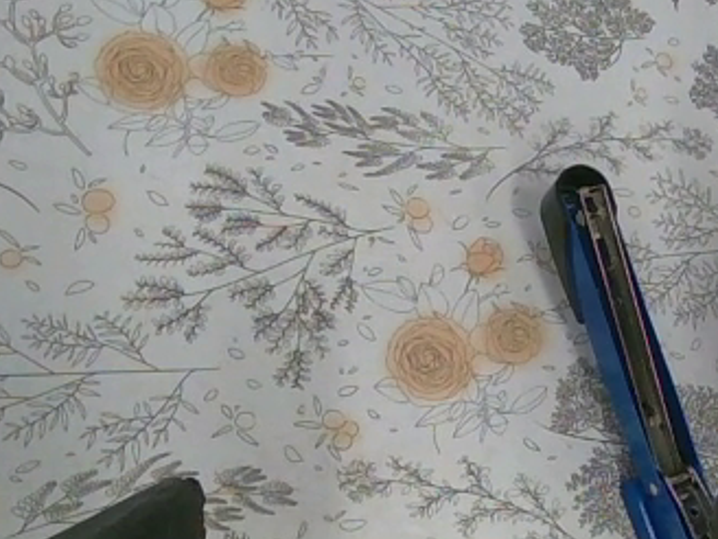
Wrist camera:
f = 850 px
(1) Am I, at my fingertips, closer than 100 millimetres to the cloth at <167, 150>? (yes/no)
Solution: no
